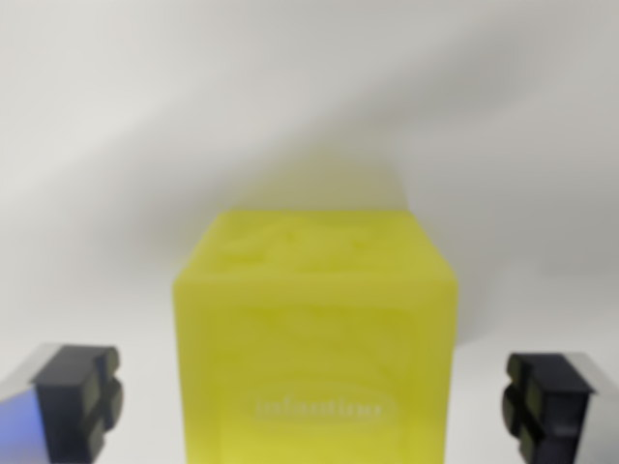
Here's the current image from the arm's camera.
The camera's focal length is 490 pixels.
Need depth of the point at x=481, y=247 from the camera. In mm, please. 145 millimetres.
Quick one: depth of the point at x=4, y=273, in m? 0.147 metres.
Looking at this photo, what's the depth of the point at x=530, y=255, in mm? 146 millimetres.
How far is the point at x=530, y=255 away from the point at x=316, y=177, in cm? 6.7 centimetres.
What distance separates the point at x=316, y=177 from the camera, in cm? 14.0 centimetres.
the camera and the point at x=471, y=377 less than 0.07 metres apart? No.
